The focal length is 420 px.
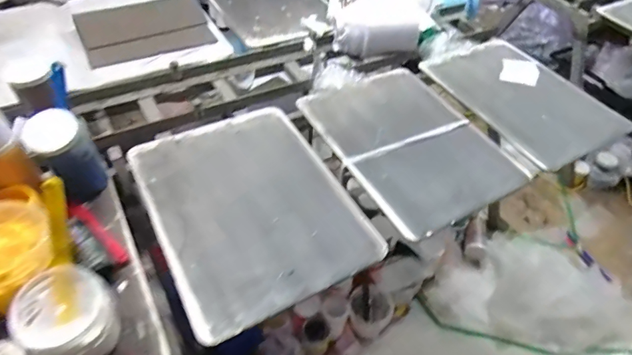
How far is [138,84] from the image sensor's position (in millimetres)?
1255

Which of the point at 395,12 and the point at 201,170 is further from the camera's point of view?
the point at 395,12

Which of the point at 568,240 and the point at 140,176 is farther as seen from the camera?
the point at 568,240

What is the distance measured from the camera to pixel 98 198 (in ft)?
3.140

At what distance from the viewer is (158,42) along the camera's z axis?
1437mm

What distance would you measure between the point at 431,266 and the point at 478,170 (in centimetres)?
70.0

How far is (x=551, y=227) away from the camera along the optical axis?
1.964m

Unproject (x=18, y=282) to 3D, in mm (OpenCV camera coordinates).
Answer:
(-465, 164, 688)

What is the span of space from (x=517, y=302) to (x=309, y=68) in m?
1.235

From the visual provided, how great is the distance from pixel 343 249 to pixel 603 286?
1.477m

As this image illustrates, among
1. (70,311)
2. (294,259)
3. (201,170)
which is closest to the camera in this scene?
(70,311)

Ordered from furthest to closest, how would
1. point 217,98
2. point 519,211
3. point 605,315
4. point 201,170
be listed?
point 519,211 > point 605,315 > point 217,98 > point 201,170

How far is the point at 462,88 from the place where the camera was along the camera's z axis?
1.347m

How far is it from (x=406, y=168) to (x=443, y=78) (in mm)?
465

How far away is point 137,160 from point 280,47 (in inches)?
25.22

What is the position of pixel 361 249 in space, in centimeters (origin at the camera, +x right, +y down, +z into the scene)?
(9.7, 15.2, 88.0)

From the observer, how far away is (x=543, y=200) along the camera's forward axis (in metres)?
2.075

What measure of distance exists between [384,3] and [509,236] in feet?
3.840

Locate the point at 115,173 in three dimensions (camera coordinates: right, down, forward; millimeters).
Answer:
(-510, -9, 1109)

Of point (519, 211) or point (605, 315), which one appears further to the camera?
point (519, 211)

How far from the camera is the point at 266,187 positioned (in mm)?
987

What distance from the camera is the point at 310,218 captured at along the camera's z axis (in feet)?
3.086

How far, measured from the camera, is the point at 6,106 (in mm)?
1147
